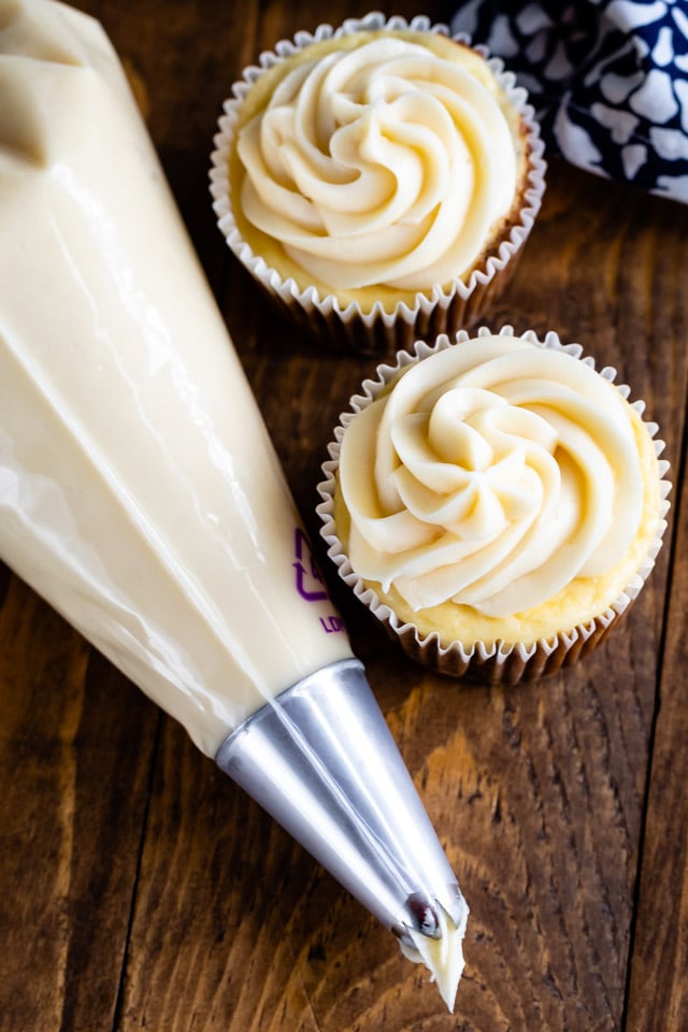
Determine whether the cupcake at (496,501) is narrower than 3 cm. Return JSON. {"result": false}
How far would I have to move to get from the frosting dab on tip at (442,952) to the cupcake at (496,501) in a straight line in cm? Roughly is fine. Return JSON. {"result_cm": 9}
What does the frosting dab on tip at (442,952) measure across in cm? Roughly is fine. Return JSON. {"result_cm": 1}
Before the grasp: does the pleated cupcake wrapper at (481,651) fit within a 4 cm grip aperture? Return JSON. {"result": false}
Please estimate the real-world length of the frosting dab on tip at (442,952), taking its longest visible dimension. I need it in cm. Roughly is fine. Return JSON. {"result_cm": 2}
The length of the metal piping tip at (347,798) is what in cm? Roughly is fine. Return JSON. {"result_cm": 6}
